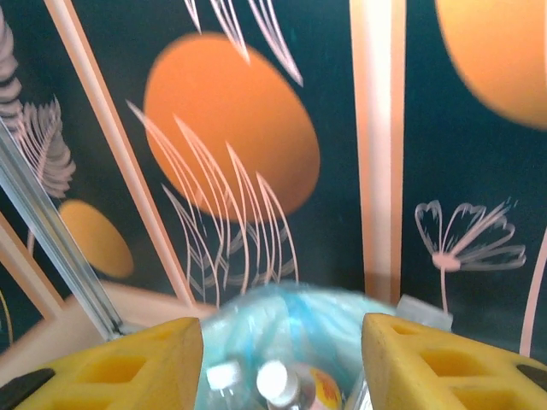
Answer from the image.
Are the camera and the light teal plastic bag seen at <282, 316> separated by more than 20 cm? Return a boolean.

True

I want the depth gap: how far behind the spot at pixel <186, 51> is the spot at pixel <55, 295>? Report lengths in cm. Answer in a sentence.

I'd say 32.2 cm.

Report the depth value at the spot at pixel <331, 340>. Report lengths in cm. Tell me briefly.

Looks like 34.1 cm.

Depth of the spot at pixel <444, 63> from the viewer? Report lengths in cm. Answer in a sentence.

It's about 26.9 cm away.

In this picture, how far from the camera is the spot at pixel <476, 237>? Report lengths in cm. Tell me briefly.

Around 33.9 cm.

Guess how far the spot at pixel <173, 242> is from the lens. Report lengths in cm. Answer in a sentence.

Its depth is about 54.2 cm.

